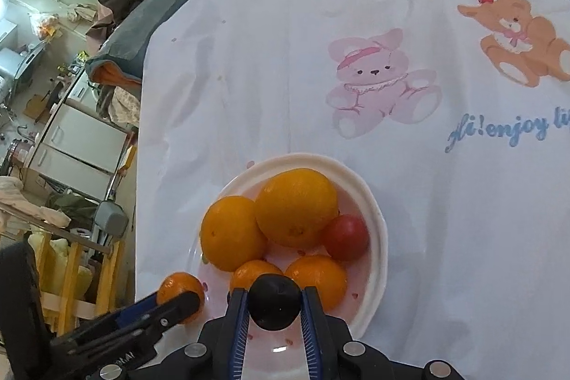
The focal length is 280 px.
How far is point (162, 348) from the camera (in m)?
0.261
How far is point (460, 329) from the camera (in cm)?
12.8
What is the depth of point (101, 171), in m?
2.124
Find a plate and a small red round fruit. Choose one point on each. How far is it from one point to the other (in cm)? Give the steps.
Plate: at (274, 365), depth ≈ 19.4 cm
Small red round fruit: at (346, 236), depth ≈ 18.0 cm
Difference across the image ≈ 10.8 cm
Depth difference = 19.4 − 18.0 = 1.4 cm
Total distance = √(difference across the image² + depth difference²) = √(10.8² + 1.4²) = 10.9 cm
